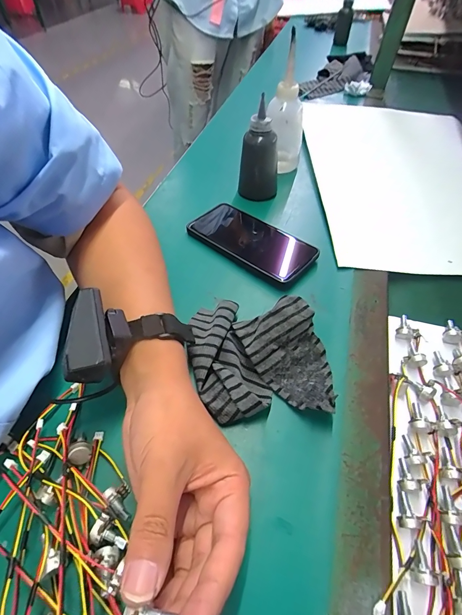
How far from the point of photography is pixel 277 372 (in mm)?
304

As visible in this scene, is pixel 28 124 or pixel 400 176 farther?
pixel 400 176

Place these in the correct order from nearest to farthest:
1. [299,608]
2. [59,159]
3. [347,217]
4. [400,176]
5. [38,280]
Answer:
1. [299,608]
2. [59,159]
3. [38,280]
4. [400,176]
5. [347,217]

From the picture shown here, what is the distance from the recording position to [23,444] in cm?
25.7

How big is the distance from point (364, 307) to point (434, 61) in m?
1.159

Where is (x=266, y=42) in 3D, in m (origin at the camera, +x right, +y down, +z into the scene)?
(0.119, -0.878, 1.070)

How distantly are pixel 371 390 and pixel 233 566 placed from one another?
0.641ft

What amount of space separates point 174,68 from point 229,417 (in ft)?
3.877

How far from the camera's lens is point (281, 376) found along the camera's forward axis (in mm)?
305

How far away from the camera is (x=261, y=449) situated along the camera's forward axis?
267 millimetres

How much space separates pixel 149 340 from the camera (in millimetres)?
263

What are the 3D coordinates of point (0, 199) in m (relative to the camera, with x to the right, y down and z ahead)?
(-0.168, -0.079, 0.235)

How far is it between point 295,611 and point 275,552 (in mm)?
32

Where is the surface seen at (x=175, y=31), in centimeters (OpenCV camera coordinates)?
(-16.4, -82.2, 96.3)

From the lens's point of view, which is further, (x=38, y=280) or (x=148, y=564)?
(x=38, y=280)

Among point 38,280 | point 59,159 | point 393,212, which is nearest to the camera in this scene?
point 59,159

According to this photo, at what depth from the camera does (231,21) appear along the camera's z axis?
998mm

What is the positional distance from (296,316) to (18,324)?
0.834 ft

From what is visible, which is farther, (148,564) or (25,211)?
(25,211)

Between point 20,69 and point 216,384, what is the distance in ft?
0.878

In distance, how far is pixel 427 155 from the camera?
87.7 centimetres

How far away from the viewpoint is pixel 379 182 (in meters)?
1.067

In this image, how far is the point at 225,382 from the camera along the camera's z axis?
0.936ft
